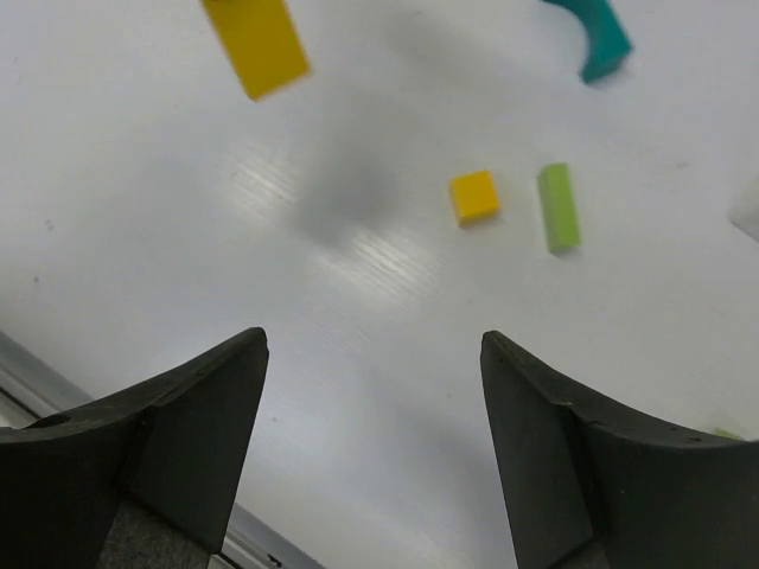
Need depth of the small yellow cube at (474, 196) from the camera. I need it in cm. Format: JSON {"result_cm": 28.3}
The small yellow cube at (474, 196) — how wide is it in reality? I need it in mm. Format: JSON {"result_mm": 26}
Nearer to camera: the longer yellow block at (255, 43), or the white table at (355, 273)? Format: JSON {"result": "longer yellow block"}
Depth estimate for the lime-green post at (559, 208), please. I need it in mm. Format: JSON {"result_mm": 277}
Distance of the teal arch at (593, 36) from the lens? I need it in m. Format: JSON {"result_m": 0.294}
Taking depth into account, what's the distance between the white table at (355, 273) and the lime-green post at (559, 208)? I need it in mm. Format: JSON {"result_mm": 134}
